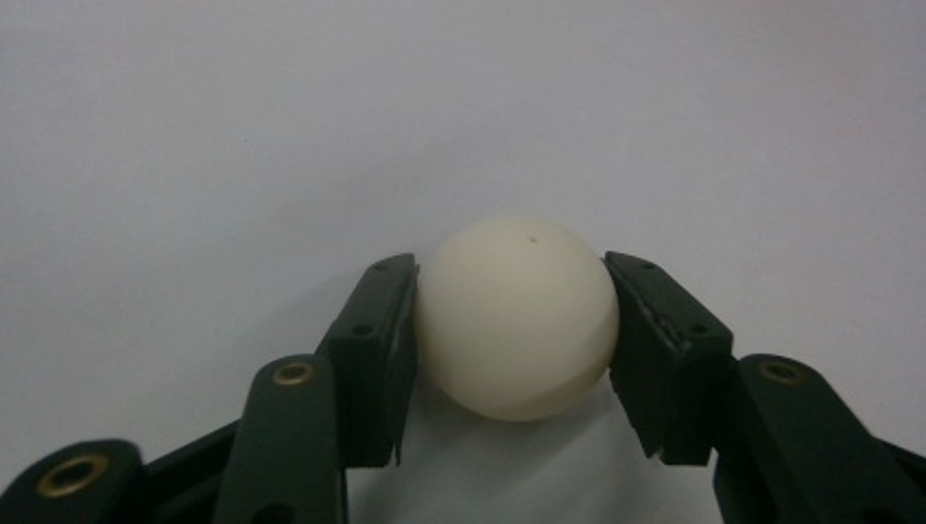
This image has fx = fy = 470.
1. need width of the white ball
3.5 cm
